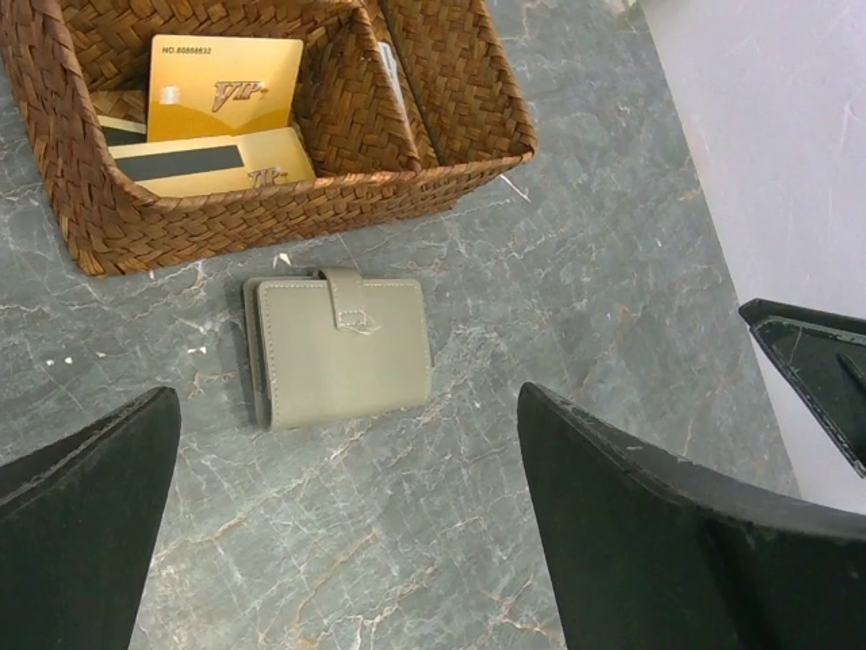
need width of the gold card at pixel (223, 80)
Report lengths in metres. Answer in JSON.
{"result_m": 0.048}
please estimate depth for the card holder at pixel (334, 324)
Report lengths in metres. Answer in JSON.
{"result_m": 0.305}
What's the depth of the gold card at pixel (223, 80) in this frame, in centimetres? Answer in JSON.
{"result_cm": 29.2}
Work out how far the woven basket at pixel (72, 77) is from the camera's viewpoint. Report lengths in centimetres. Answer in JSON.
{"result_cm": 20.0}
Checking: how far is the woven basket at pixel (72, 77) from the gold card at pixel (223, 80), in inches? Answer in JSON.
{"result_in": 4.1}
